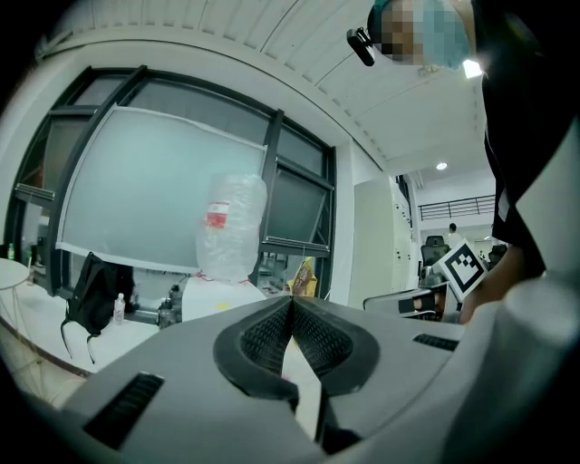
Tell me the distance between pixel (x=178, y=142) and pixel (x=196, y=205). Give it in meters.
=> roughly 0.61 m
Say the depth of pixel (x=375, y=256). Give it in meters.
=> roughly 1.25 m
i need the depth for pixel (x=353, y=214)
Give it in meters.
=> roughly 1.56 m
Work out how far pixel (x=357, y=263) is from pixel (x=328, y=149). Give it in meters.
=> roughly 1.86 m
